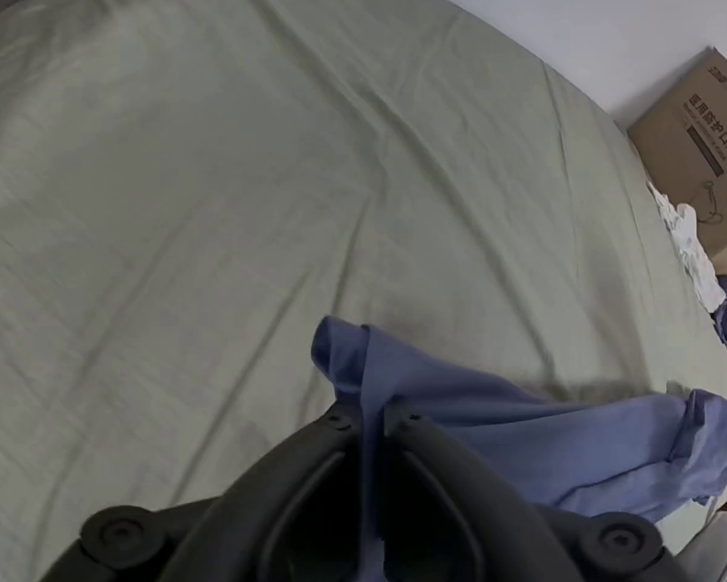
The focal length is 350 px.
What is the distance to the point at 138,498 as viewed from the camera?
132mm

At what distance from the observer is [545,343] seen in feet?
0.925

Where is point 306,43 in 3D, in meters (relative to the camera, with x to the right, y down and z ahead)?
(-0.069, -0.282, 0.326)

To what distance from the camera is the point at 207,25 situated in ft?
0.916

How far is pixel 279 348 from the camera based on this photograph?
194 mm

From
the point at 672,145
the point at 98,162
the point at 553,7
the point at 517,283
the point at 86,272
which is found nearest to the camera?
the point at 86,272

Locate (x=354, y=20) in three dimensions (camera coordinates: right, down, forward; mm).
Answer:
(-16, -391, 401)

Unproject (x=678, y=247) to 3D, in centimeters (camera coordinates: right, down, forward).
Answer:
(78.0, -8.1, 62.2)

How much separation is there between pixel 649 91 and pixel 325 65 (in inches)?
48.19

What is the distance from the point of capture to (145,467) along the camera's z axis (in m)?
0.140

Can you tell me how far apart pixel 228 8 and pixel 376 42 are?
8.10 inches

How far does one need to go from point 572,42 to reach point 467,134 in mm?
831

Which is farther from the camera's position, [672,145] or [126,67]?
[672,145]

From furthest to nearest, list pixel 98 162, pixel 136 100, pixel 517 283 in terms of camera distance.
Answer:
pixel 517 283 > pixel 136 100 > pixel 98 162

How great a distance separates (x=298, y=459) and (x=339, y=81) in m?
0.349

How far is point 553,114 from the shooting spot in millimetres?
559

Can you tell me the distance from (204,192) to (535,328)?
286 mm

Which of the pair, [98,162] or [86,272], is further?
[98,162]

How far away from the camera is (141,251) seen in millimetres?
182

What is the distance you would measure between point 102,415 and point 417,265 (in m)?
0.227

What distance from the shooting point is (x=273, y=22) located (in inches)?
12.65

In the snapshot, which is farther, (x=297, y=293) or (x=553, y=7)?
(x=553, y=7)

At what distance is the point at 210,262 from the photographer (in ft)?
0.647
